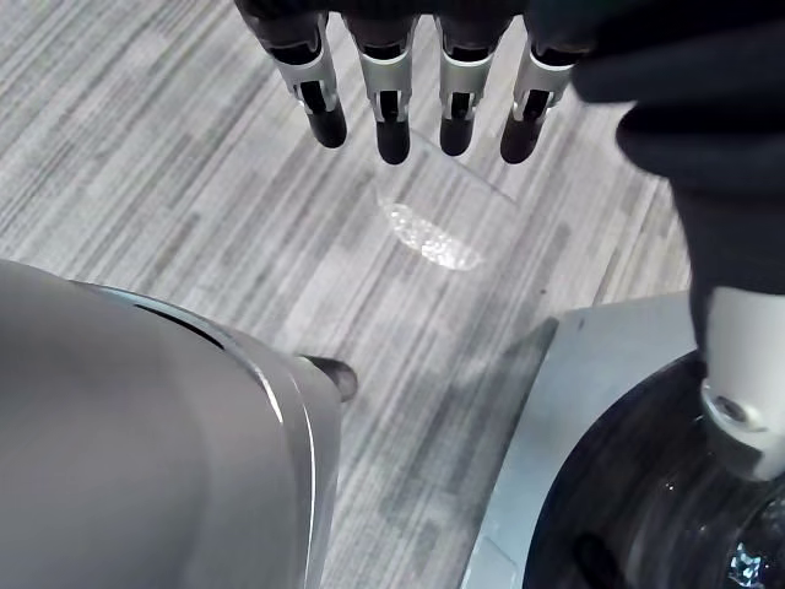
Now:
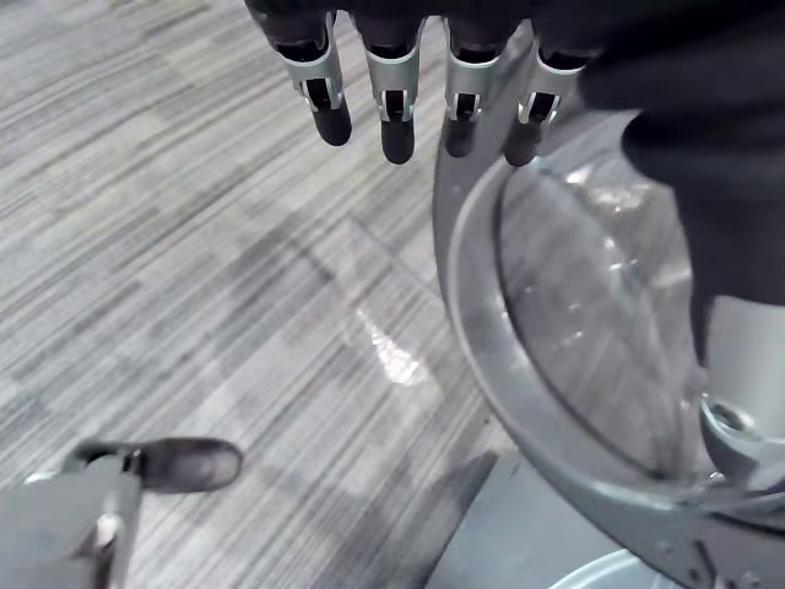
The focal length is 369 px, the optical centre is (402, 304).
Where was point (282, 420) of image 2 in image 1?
[361, 319]
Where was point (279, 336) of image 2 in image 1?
[337, 244]
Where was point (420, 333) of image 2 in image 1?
[467, 217]
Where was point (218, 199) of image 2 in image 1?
[244, 114]
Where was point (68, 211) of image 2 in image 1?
[108, 154]
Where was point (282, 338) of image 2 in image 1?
[341, 245]
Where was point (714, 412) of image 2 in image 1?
on the gripper
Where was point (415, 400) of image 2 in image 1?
[473, 283]
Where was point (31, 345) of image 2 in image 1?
[123, 287]
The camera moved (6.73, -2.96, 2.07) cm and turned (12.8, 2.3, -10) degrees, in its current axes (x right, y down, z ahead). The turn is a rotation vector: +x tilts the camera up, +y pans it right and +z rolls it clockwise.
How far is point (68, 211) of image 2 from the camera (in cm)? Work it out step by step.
Match in image 1: (108, 154)
Lens distortion: small
Without the rotation = (108, 154) rotated by (-12.8, -2.3, 10) degrees = (130, 194)
Parallax in x = 130 - 68 = 62 px
Pixels from centre = 130 - 402 = -272 px
Depth = (focal length · move right - pixels from centre · move ahead) / parallax = (369 · 6.73 - (-272) · 2.07) / 62 = (2483.37 - (-563.04)) / 62 = 3046.41 / 62 = 49.1 cm
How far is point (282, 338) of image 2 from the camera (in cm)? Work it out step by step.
Match in image 1: (341, 245)
Lens distortion: small
Without the rotation = (341, 245) rotated by (-12.8, -2.3, 10) degrees = (331, 317)
Parallax in x = 331 - 282 = 49 px
Pixels from centre = 331 - 402 = -71 px
Depth = (focal length · move right - pixels from centre · move ahead) / parallax = (369 · 6.73 - (-71) · 2.07) / 49 = (2483.37 - (-146.97)) / 49 = 2630.34 / 49 = 53.7 cm
